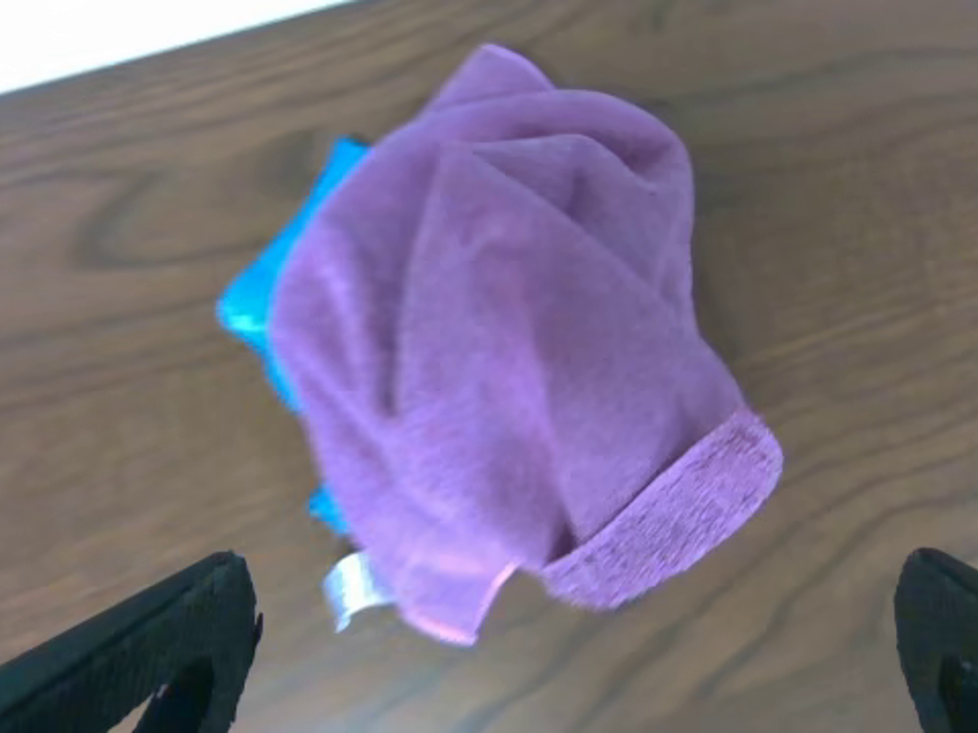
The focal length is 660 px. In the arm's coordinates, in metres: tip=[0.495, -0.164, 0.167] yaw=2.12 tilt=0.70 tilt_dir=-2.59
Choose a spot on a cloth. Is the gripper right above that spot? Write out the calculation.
Cloth: at (540, 440)
Spot straight below the gripper: (566, 574)
Error right in the image: about -0.009 m
Error up in the image: about 0.042 m
Image right, in the arm's axes = (cos(yaw), sin(yaw)) = (cos(2.12), sin(2.12)) = (-0.522, 0.853)
Image up, in the arm's axes = (-sin(yaw), cos(yaw)) = (-0.853, -0.522)
Move = error right * image right + error up * image up = -0.009 * (-0.522, 0.853) + 0.042 * (-0.853, -0.522) = (-0.031, -0.030) m
Target = tip + move = (0.495, -0.164) + (-0.031, -0.030) = (0.464, -0.194) m
Length of the move = sqrt((-0.031)^2 + (-0.030)^2) = 0.043 m
Lined up (within 0.02 m)? 0.043 >= 0.02, so no
